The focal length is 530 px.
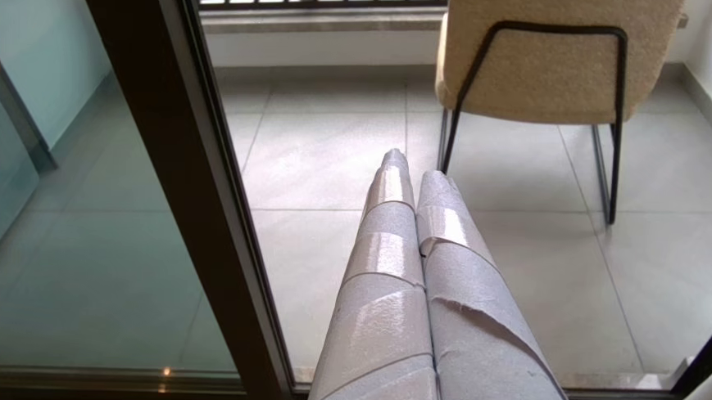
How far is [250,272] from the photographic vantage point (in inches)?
36.37

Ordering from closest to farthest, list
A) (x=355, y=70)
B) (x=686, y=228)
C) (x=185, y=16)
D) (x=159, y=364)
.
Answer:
(x=185, y=16) → (x=159, y=364) → (x=686, y=228) → (x=355, y=70)

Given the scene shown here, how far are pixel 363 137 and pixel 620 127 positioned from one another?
0.947m

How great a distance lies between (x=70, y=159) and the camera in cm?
77.1

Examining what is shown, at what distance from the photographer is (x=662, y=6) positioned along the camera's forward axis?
1156 mm

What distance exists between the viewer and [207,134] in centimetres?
72.9

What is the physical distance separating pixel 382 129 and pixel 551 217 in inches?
29.57

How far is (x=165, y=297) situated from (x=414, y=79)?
1.683 meters

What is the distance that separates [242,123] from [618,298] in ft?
5.024

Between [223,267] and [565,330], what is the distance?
0.956 meters

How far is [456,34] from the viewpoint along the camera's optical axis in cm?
137.4

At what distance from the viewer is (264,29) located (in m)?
2.290

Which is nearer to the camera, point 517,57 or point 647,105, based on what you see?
point 517,57

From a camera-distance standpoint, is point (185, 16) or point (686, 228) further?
point (686, 228)

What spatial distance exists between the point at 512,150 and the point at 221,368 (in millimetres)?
1311

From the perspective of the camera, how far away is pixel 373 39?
2.312m

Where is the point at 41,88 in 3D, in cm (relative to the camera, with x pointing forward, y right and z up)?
(70.0, -40.6, 14.3)

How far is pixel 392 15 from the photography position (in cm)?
226.5

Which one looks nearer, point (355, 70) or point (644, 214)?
point (644, 214)

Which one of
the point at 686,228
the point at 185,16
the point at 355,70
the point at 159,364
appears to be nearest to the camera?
the point at 185,16

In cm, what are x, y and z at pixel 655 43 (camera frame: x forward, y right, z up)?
(123.1, 69.2, 36.1)

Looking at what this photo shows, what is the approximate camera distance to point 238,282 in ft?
2.995

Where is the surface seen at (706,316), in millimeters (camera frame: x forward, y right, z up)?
(1369, 937, -310)
